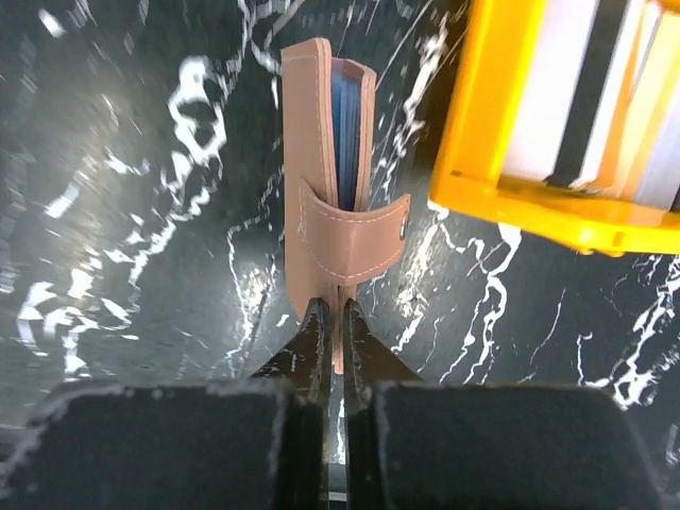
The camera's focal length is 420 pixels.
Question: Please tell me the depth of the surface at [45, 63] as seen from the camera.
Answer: Around 168 millimetres.

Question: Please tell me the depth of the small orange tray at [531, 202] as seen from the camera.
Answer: Around 171 millimetres.

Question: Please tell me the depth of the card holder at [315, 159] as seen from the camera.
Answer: Around 127 millimetres.

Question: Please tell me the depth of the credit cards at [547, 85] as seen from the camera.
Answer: Around 184 millimetres.

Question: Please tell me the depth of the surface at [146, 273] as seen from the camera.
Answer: Around 203 millimetres.

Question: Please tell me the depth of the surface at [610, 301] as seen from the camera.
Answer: Around 267 millimetres.

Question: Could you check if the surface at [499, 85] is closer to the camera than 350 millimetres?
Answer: yes

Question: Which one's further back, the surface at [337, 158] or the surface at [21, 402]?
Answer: It would be the surface at [21, 402].

